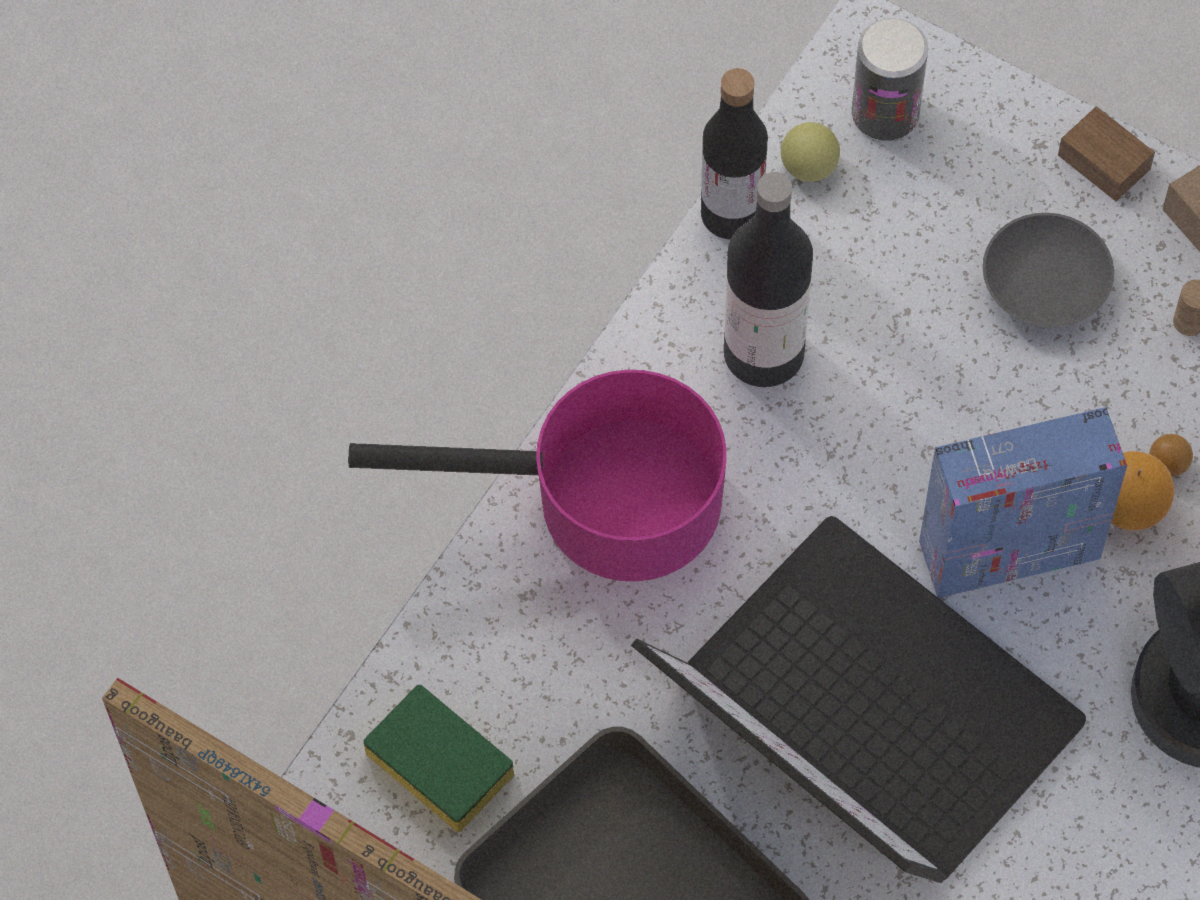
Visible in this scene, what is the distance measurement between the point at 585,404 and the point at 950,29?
1498 mm

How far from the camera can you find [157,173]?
14.315 feet

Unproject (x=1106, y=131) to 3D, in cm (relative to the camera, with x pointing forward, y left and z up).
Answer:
(326.3, -48.3, 30.4)

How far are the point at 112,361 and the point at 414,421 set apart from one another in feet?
1.269

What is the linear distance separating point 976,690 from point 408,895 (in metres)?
0.718

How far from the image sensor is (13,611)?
4.096 metres

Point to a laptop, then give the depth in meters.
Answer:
[879, 701], 3.029 meters

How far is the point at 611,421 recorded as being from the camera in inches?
124.51

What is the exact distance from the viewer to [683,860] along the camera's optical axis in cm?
297.6

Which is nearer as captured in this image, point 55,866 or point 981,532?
point 981,532

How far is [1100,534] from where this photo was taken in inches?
120.01

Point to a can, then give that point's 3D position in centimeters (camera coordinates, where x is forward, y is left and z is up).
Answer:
[889,79], at (319.6, -27.1, 34.6)

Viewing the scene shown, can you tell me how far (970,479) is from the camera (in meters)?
2.922

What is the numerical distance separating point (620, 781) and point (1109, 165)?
0.767m

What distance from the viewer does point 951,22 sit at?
14.595ft

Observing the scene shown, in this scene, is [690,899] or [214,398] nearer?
[690,899]

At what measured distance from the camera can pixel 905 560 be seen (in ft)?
10.181

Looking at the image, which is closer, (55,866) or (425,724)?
(425,724)

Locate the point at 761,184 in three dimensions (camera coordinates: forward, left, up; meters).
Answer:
(2.931, -0.138, 0.228)
